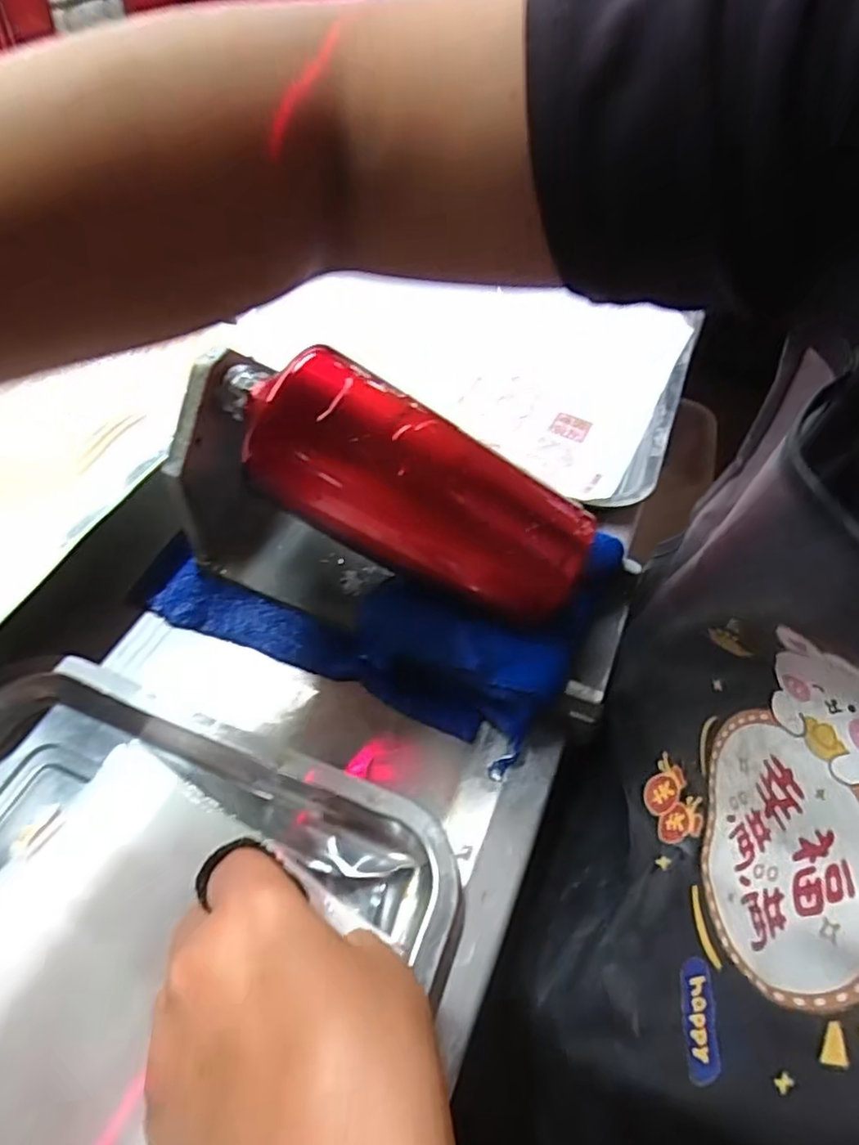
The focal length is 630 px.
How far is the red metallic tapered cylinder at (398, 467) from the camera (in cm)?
30.8
